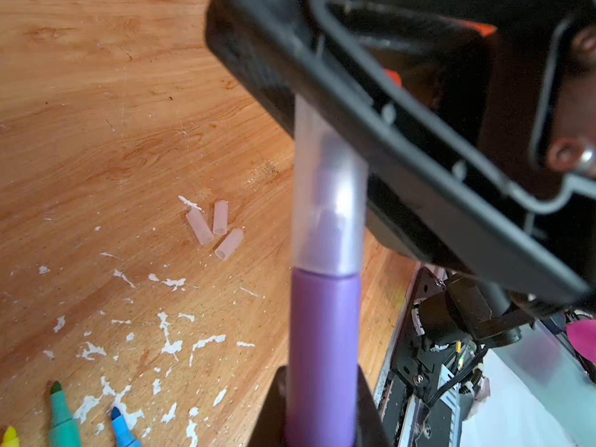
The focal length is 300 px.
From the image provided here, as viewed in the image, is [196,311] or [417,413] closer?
[196,311]

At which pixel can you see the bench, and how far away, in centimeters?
(37, 114), 31.1 centimeters

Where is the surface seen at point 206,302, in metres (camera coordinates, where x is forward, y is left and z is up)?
(0.305, 0.090, -0.072)

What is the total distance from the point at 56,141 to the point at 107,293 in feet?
0.53

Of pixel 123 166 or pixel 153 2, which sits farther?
pixel 153 2

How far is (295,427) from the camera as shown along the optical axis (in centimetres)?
6.6

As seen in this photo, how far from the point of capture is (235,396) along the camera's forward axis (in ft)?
0.91

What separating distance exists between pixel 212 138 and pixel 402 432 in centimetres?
41.4

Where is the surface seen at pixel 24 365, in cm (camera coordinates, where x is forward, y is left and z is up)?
(22.1, 18.9, -9.2)

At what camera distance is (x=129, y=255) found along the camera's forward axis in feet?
0.95

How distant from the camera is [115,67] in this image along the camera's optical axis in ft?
1.29

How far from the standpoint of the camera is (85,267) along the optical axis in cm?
26.8

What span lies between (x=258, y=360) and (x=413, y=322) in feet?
0.80

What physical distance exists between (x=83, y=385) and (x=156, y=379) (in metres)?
0.05

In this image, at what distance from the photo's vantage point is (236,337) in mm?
303

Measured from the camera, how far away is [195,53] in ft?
1.63

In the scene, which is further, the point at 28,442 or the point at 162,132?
the point at 162,132

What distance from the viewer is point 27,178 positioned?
278 millimetres
